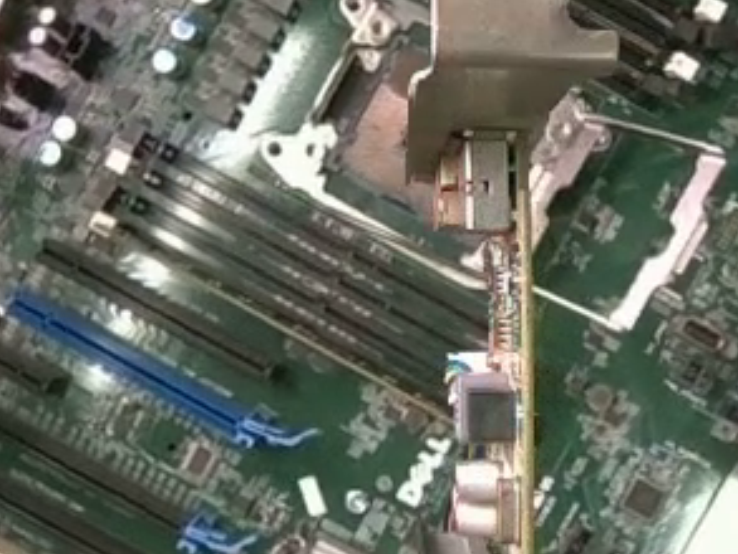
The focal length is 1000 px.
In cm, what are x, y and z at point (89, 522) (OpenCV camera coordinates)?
(-9.7, 8.6, 34.5)

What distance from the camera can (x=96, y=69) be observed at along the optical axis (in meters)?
0.35

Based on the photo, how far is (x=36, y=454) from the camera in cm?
34.0

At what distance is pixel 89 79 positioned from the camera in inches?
13.84

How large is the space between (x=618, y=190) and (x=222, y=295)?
0.14m

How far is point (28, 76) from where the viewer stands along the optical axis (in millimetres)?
341

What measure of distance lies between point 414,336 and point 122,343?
10.1 cm

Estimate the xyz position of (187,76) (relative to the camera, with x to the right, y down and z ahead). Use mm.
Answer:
(-61, -67, 349)

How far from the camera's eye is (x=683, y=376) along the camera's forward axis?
0.33 m

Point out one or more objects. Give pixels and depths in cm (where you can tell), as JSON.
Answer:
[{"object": "gpu", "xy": [502, 381]}, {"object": "green motherboard", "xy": [230, 305], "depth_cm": 34.3}, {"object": "silver metal bracket", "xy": [502, 61]}]

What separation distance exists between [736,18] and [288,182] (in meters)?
0.16

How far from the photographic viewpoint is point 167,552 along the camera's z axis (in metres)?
0.34

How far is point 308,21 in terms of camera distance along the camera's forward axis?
1.137 feet

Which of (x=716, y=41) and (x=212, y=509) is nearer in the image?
(x=716, y=41)

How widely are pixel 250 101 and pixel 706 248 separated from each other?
16.3 centimetres

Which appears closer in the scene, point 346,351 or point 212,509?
point 346,351

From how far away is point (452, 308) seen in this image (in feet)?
1.10
